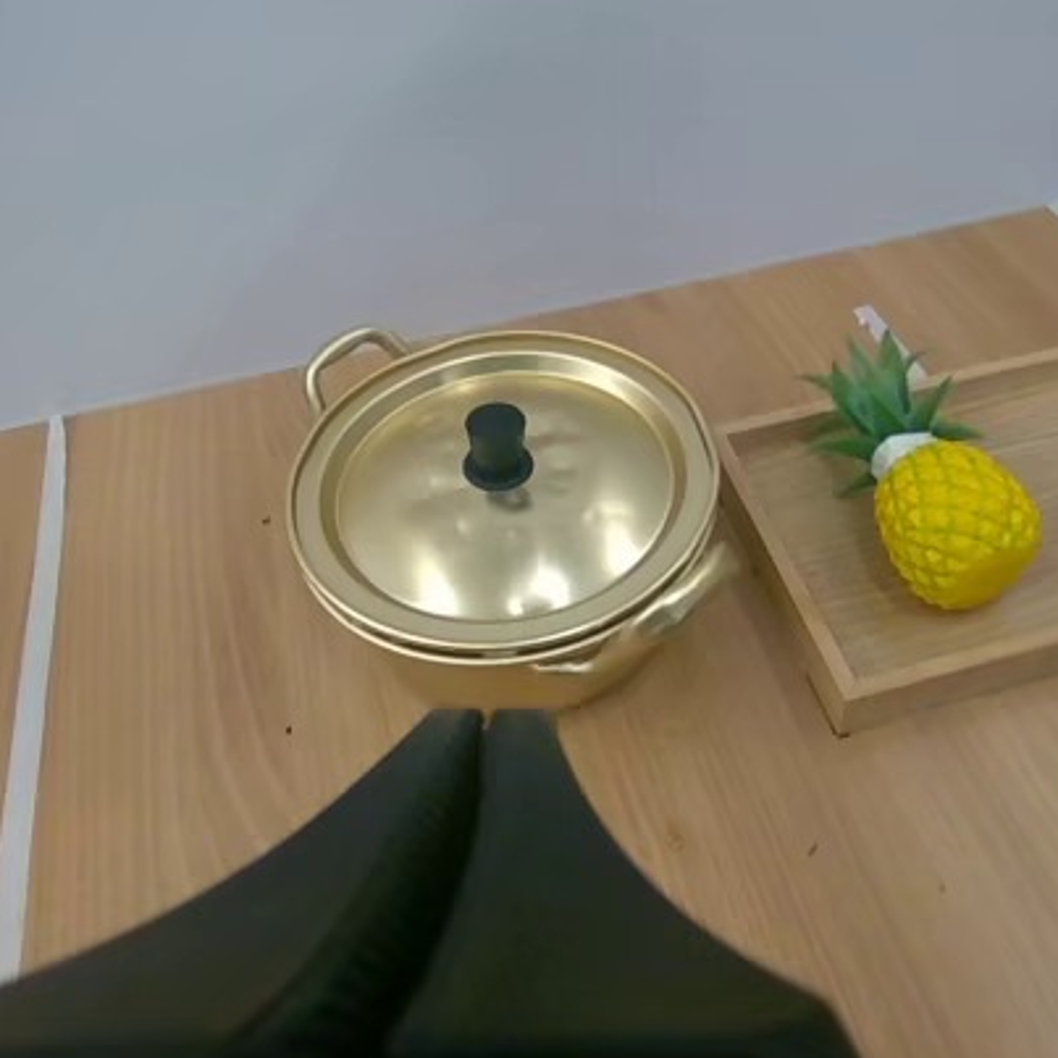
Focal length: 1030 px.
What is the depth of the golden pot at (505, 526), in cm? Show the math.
Real size ≈ 16.5 cm
Edge pixels: (286, 516), (714, 522)
Size in pixels = √((714 − 286)² + (522 − 516)²) = 428 px
Depth = focal length × real size / size in pixels = 1030 × 16.5 / 428 = 39.7 cm
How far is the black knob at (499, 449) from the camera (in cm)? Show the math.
Real size ≈ 3.4 cm
Edge pixels: (497, 491), (502, 402)
Size in pixels = √((502 − 497)² + (491 − 402)²) = 89 px
Depth = focal length × real size / size in pixels = 1030 × 3.4 / 89 = 39.3 cm
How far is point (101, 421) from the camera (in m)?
0.55
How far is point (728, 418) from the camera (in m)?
0.53
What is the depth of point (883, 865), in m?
0.36
